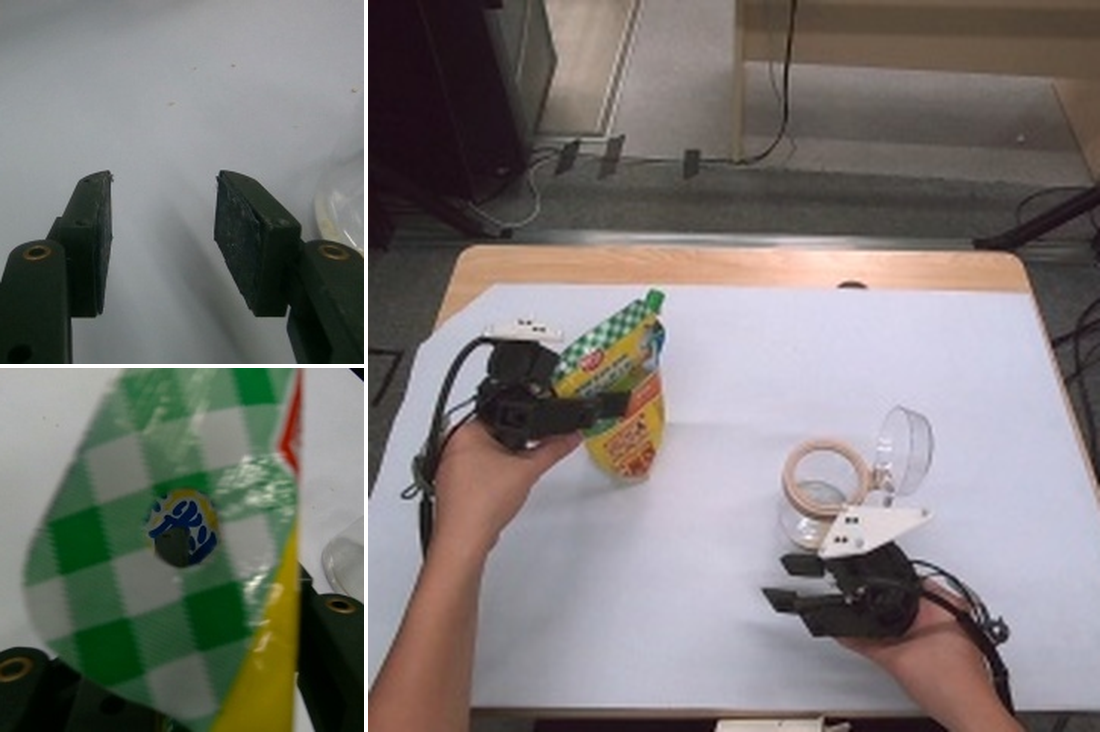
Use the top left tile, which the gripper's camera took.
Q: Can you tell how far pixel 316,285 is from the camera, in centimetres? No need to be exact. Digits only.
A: 7
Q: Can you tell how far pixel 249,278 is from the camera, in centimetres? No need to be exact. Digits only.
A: 8
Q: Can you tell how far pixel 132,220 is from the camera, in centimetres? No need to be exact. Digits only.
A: 14
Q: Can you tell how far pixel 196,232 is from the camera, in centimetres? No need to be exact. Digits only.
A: 14
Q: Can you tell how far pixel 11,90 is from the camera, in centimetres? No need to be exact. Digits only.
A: 20
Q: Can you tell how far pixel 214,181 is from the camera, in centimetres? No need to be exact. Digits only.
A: 15
